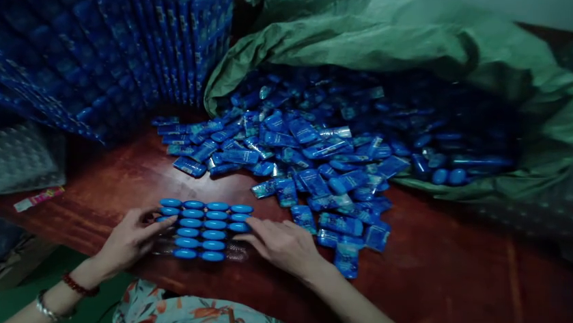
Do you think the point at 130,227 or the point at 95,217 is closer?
the point at 130,227

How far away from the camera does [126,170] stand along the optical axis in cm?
37.7

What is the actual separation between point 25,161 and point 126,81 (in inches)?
11.18

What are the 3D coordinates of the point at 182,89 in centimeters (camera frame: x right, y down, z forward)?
(-22.4, -21.6, 44.2)

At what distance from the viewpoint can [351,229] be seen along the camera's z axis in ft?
1.432

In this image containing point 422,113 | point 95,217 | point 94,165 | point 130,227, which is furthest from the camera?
point 422,113

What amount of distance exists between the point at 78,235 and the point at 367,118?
2.158ft

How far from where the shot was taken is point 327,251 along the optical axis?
0.443m

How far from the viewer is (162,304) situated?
262mm

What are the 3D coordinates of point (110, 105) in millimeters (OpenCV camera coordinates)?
(-318, -142, 323)

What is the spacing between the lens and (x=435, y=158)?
53.2 cm

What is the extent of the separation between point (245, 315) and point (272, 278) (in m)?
0.105

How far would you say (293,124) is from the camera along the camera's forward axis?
1.541 ft

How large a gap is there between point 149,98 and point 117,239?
41.3 centimetres

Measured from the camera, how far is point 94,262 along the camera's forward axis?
22.1 cm

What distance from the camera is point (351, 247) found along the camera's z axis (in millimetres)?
425

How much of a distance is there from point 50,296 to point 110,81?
0.442 m

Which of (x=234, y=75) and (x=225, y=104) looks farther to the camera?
(x=225, y=104)

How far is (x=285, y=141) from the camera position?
0.449 m

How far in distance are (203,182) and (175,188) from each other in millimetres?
60

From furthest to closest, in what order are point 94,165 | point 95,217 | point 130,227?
point 94,165 > point 95,217 > point 130,227

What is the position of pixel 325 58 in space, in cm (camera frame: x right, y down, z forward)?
(5.4, -21.6, 39.3)
